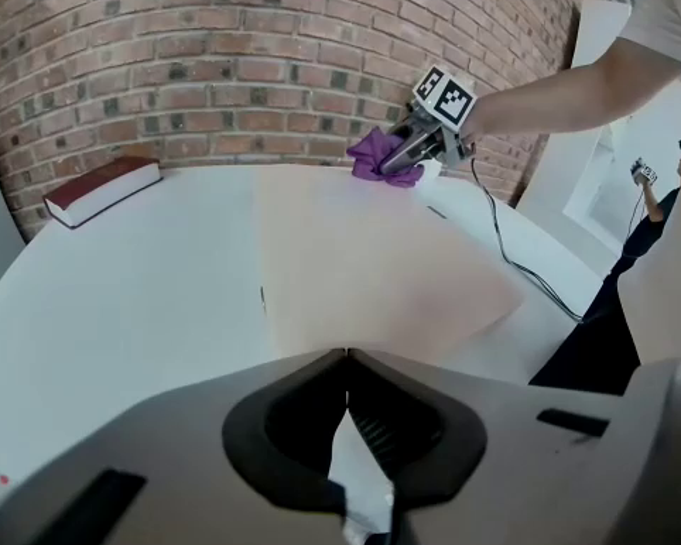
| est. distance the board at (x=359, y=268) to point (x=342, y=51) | 22.4 inches |
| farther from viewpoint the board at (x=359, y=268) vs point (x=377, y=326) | the board at (x=359, y=268) |
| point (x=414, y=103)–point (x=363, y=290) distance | 12.9 inches |
